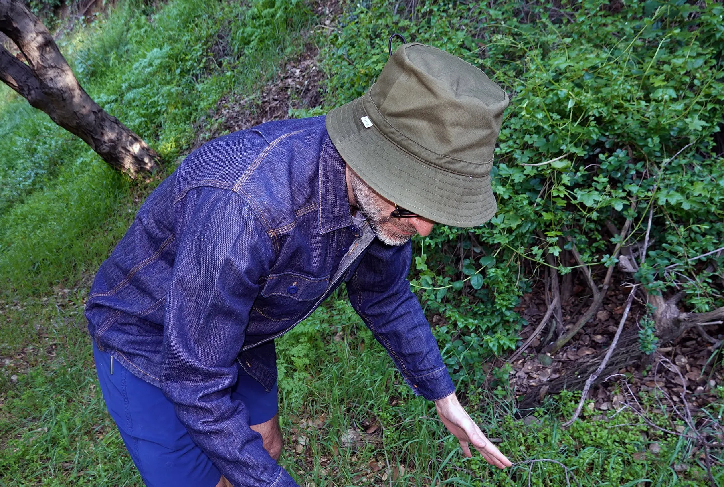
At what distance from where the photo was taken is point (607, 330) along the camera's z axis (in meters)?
3.29

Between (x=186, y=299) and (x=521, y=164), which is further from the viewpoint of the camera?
(x=521, y=164)

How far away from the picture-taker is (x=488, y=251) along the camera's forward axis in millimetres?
3437

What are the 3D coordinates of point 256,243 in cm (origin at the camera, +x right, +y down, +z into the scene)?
(-29, 0, 151)

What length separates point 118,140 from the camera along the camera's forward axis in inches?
237

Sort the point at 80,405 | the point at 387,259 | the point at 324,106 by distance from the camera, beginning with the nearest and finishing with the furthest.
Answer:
the point at 387,259, the point at 80,405, the point at 324,106

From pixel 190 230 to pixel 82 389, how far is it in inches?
129

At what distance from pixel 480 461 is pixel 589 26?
2710 millimetres

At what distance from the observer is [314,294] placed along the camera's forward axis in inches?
74.9

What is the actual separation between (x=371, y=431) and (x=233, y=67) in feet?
17.5

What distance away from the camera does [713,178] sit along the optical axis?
287cm

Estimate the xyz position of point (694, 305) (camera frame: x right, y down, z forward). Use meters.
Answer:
(1.85, 0.35, 3.06)

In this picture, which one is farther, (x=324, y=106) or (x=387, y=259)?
(x=324, y=106)

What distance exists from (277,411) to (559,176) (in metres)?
2.02

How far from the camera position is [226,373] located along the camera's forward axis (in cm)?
156

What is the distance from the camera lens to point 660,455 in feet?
9.02

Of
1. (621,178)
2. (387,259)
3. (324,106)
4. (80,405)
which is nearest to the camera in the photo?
(387,259)

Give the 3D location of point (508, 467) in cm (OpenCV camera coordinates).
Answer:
(75, 115, 284)

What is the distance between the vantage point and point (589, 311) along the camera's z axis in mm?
3270

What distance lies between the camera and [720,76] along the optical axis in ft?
9.46

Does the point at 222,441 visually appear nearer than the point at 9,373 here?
Yes

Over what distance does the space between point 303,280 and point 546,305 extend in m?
2.18

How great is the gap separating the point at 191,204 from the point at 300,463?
2209mm
